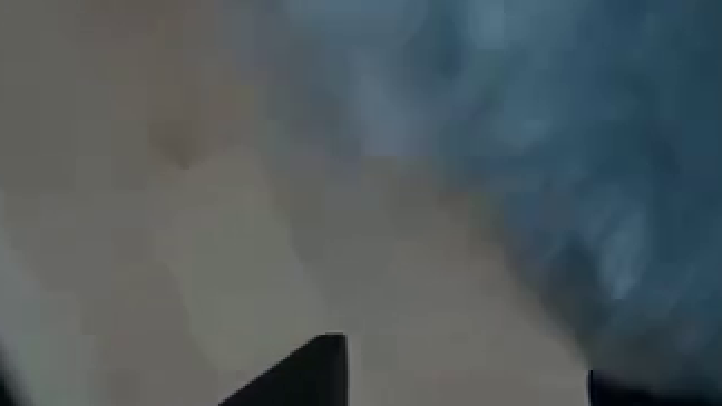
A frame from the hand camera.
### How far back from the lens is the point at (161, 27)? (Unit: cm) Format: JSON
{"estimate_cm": 19.2}

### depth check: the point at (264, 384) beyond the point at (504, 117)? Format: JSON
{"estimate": false}

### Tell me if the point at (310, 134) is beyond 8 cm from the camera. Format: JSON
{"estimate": true}

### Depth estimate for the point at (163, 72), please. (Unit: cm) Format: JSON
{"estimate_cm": 19.3}

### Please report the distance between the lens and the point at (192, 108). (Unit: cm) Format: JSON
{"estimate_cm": 19.2}

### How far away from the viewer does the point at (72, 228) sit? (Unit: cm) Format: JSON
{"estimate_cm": 21.0}

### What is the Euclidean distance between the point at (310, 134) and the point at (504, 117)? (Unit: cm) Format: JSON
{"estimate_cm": 4.8}

